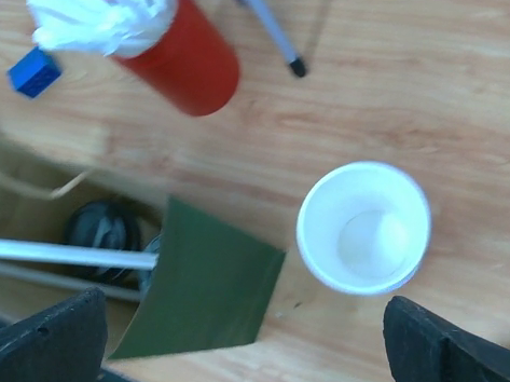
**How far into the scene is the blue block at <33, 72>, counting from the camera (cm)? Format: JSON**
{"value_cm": 66.0}

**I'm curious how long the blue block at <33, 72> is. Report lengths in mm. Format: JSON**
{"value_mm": 69}

